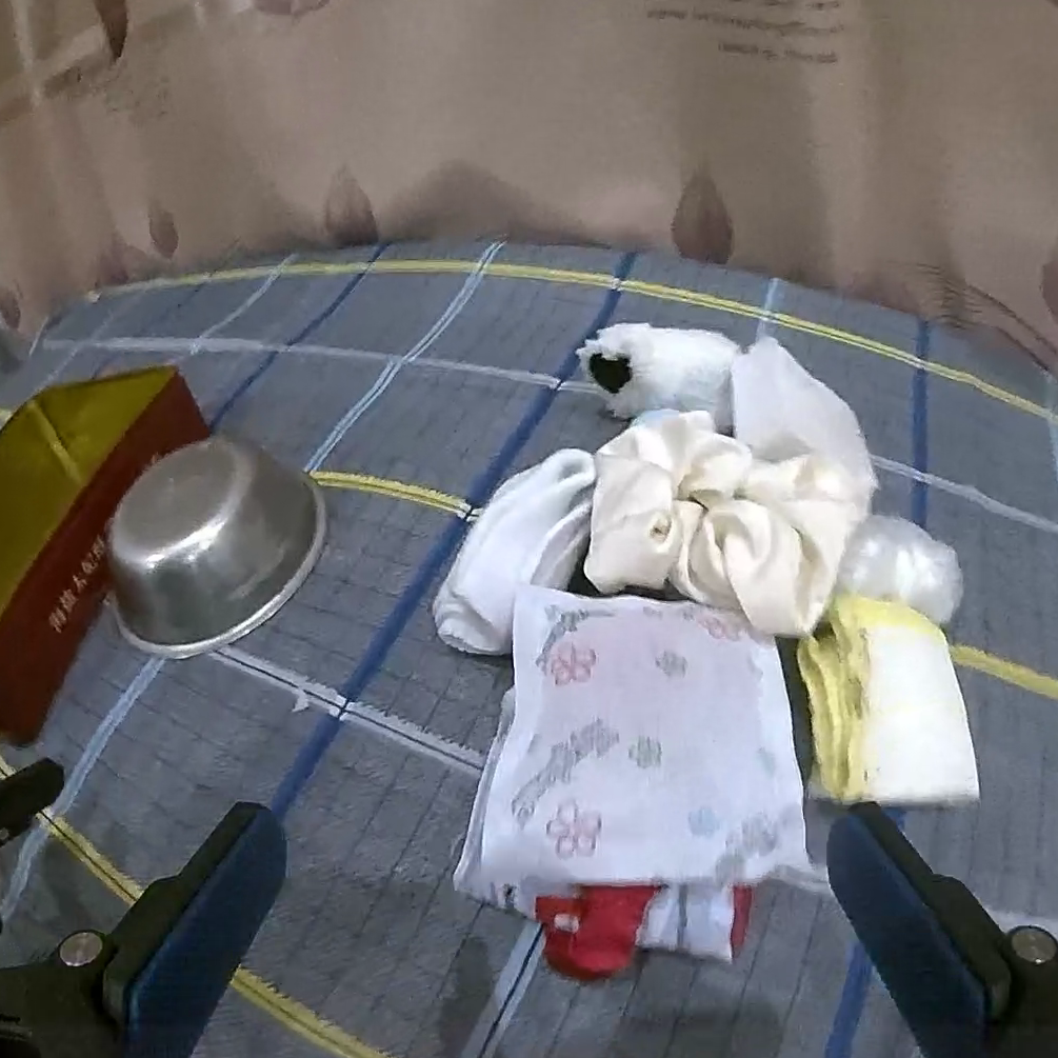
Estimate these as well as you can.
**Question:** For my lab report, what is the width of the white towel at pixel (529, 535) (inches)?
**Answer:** I'd put it at 1.6 inches.

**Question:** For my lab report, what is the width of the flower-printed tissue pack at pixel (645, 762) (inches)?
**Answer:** I'd put it at 3.2 inches.

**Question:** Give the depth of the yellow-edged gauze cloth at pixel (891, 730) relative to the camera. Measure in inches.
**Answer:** About 7.6 inches from the camera.

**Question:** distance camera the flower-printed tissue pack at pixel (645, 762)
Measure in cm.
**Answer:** Close to 16.3 centimetres.

